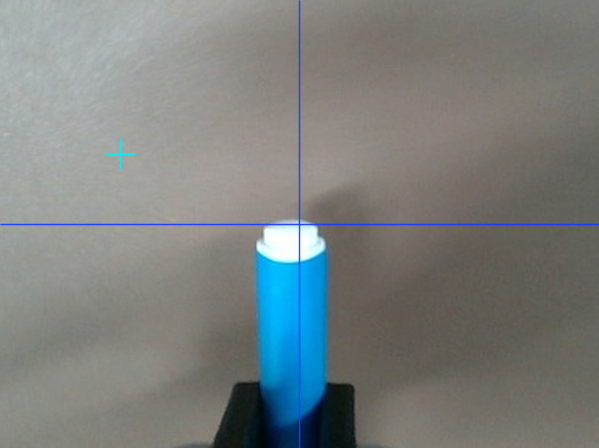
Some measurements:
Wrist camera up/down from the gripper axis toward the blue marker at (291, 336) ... up
